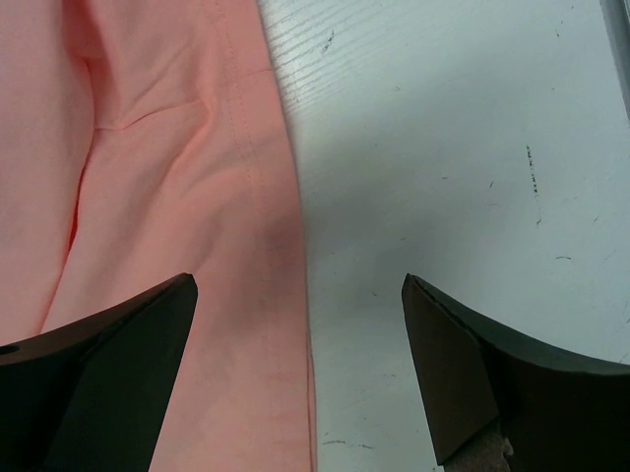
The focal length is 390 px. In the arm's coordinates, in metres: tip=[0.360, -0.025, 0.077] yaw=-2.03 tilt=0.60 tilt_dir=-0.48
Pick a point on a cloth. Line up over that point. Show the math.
Cloth: pixel (148, 171)
Where the gripper would land: (302, 238)
Gap right in the picture: about -0.079 m
Gap up in the picture: about 0.037 m
Picture right, in the arm's axes = (cos(yaw), sin(yaw)) = (cos(-2.03), sin(-2.03)) = (-0.443, -0.896)
Picture up, in the arm's axes = (-sin(yaw), cos(yaw)) = (0.896, -0.443)
Move = gap right * picture right + gap up * picture up = -0.079 * (-0.443, -0.896) + 0.037 * (0.896, -0.443) = (0.068, 0.054) m
Goal = tip + move = (0.360, -0.025) + (0.068, 0.054) = (0.428, 0.029) m
Distance to move = sqrt(0.068^2 + 0.054^2) = 0.087 m
Lined up before the move (within 0.02 m)? 0.087 >= 0.02, so no
